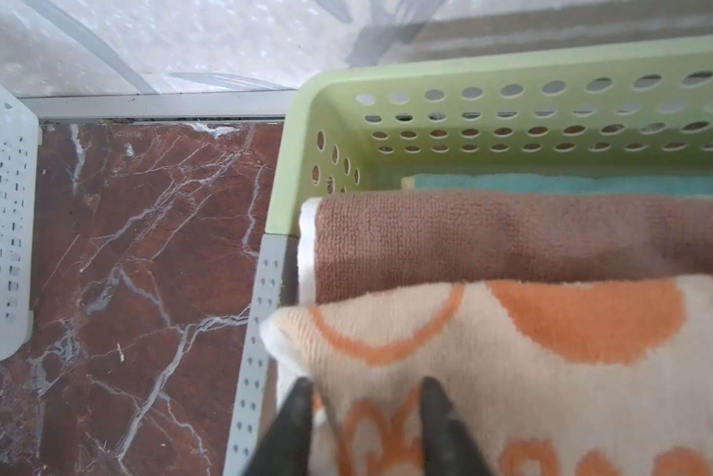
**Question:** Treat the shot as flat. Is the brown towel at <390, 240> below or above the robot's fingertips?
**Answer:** The brown towel at <390, 240> appears above the robot's fingertips in the shot.

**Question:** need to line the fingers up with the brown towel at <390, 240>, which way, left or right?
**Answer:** Right, no doubt.

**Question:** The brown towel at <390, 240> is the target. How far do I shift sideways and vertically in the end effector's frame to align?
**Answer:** You'd move 1.1 cm to the right and 2.0 cm up.

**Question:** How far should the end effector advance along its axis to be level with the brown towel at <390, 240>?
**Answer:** About 3.8 cm along the axis.

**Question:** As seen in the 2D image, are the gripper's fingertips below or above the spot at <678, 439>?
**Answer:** The gripper's fingertips appear above the spot at <678, 439> in the 2D image.

